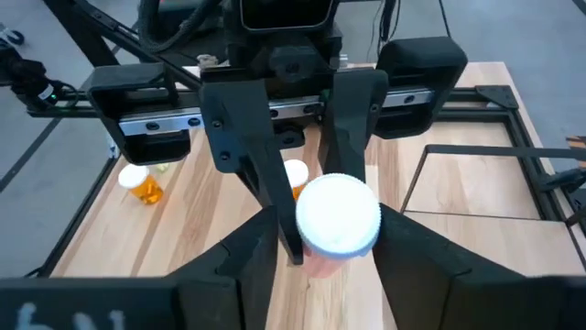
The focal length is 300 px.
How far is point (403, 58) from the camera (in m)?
0.154
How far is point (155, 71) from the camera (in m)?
0.138
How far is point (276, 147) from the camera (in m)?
0.124
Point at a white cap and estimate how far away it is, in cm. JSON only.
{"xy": [133, 174], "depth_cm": 46.4}
